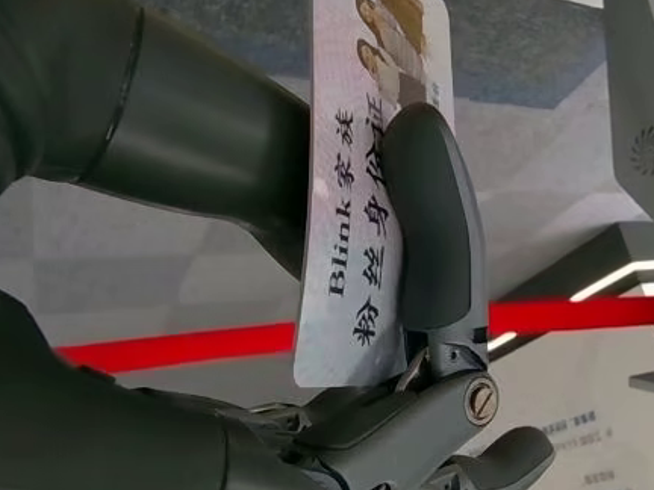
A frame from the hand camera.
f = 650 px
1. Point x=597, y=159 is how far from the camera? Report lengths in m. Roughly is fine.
2.41 m
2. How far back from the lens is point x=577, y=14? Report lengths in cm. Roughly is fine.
158 cm
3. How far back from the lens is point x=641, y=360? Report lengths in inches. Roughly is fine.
118 in
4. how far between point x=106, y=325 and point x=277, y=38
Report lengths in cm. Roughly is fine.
186 cm
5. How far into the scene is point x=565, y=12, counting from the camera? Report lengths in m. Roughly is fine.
1.57 m
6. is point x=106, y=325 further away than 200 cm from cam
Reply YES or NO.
YES
